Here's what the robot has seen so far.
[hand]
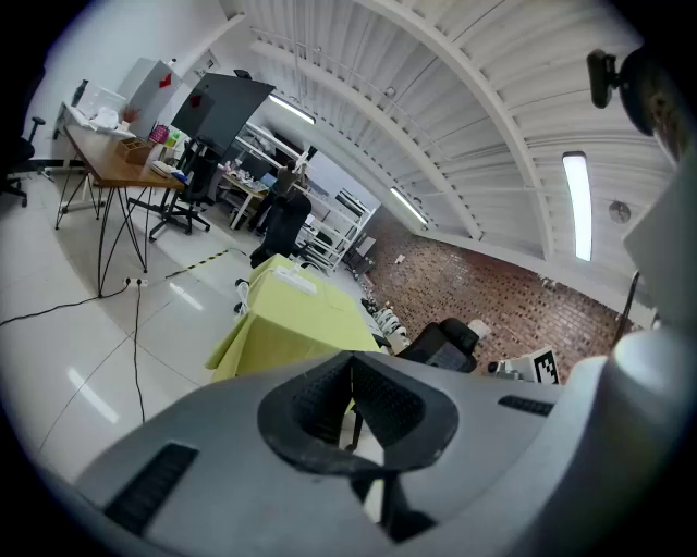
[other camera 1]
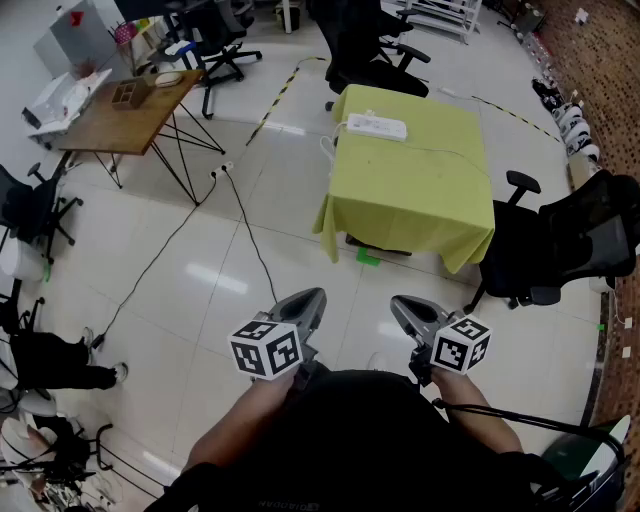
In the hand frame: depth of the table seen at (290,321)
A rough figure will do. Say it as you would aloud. Fifty-two centimetres
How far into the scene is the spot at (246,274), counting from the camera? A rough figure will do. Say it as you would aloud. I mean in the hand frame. One hundred seventy-seven centimetres
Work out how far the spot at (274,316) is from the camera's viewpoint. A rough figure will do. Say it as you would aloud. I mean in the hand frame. Forty-nine centimetres
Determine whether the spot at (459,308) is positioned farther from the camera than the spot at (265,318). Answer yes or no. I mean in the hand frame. Yes
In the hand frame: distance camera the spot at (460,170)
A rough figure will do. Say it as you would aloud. One hundred ninety-four centimetres
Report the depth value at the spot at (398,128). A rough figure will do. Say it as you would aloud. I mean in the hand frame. One hundred ninety-four centimetres
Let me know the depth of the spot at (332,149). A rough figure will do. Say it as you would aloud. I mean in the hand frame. Three hundred fifty centimetres
